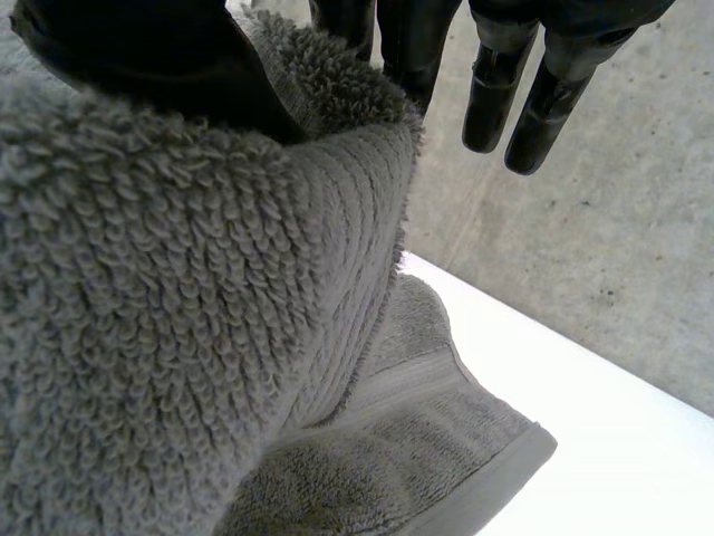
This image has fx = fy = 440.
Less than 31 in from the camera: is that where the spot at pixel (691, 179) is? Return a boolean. True
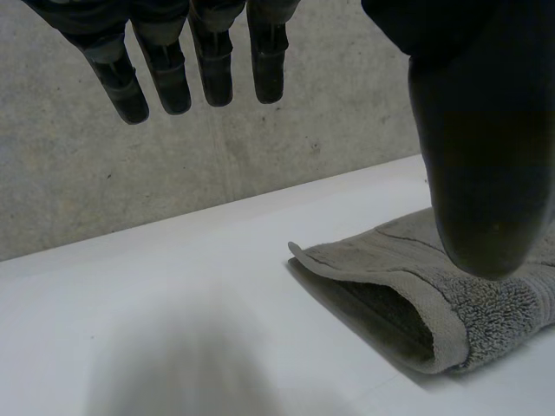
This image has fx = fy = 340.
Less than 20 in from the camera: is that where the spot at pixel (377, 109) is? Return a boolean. False
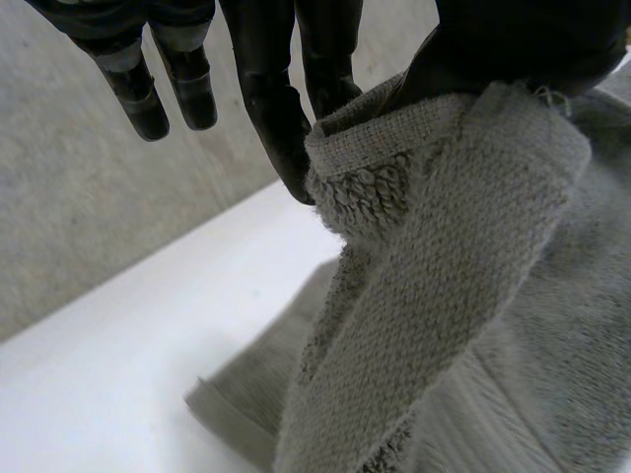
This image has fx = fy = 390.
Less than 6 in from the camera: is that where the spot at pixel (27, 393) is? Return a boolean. False
